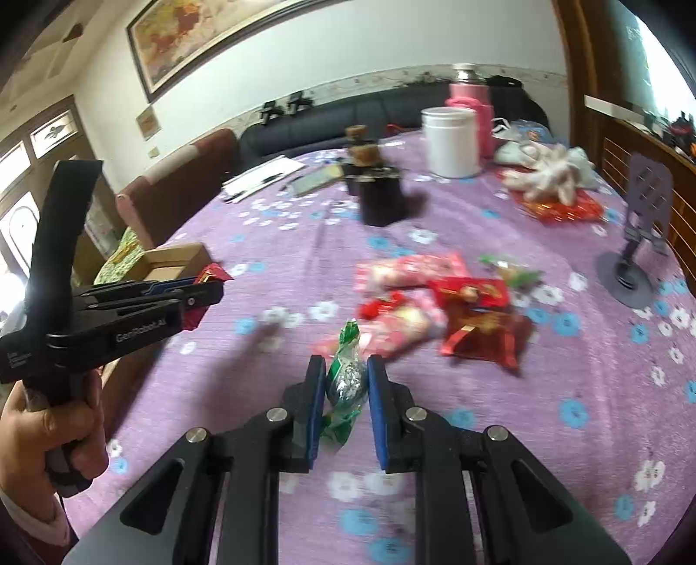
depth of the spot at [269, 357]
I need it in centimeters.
21.3 centimeters
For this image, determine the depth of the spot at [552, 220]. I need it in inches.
9.1 inches
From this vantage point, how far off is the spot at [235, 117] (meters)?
1.516 meters
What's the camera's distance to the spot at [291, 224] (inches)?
14.6 inches
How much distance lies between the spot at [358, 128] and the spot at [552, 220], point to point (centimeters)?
33.2 centimeters
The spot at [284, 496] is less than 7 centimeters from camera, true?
no
